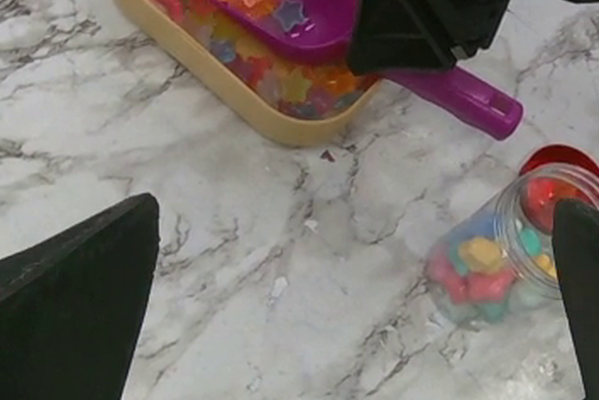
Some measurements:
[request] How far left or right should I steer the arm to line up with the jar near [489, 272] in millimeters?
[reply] right 61
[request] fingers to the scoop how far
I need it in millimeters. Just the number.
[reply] 285
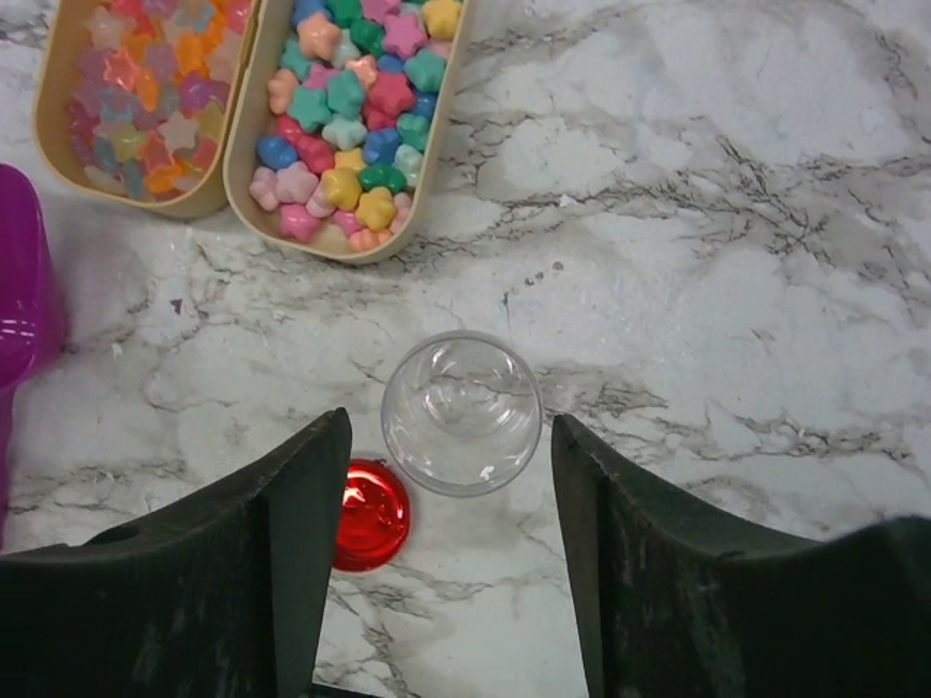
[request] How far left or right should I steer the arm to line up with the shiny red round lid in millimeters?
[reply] left 50
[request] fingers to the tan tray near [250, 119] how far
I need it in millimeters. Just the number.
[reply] 234
